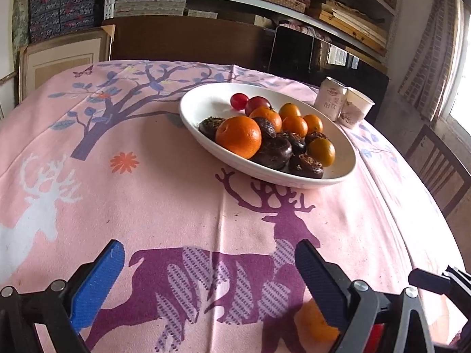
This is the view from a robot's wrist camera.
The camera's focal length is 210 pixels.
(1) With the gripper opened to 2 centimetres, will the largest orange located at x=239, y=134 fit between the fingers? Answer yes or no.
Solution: no
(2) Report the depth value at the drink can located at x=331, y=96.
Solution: 36.0 centimetres
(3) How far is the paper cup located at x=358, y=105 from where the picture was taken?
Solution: 34.6 centimetres
